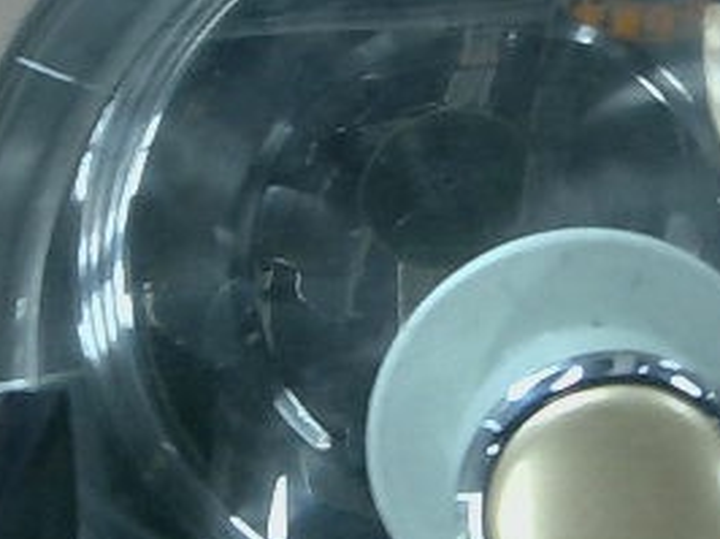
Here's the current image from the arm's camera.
camera to point [550, 375] distance pls
Answer in cm. Tell me briefly.
The range from the camera to point [550, 375] is 18.1 cm.
Answer this for the image: point [401, 448] closer to the camera than point [39, 339]?
yes
how far away is point [55, 50] from the camera in this shot
Answer in cm. Tell me briefly.
Point [55, 50] sits 23.0 cm from the camera.
what is distance of point [577, 423] to the camera
Answer in cm. Tell me briefly.
Point [577, 423] lies at roughly 17.8 cm from the camera.
How far away from the viewer does point [586, 418] sit in cm? Tell me briefly.
The estimated depth of point [586, 418] from the camera is 17.8 cm.
Say how far point [550, 375] is from point [401, 448]. Answer in cm. Tell me briefly.
From point [550, 375] to point [401, 448] it is 3.2 cm.
Checking: how far is point [529, 323] from my camera right now in cm? Tell me briefly.
Relative to the camera, point [529, 323] sits at a depth of 19.1 cm.
What is the distance between point [586, 418] and point [529, 323], measured point to point in cm? Tell me briefly.
Between point [586, 418] and point [529, 323], the distance is 1.9 cm.
